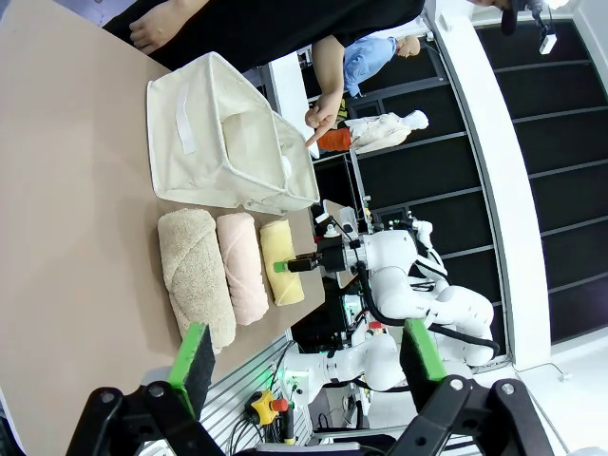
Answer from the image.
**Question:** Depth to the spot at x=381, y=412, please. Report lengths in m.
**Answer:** 3.322

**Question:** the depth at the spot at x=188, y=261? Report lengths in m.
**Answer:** 0.465

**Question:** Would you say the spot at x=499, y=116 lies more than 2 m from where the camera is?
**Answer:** yes

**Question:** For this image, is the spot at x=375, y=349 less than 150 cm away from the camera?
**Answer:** yes

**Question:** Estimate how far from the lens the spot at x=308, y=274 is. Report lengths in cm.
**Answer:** 118.2

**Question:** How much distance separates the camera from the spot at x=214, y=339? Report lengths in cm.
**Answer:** 46.5

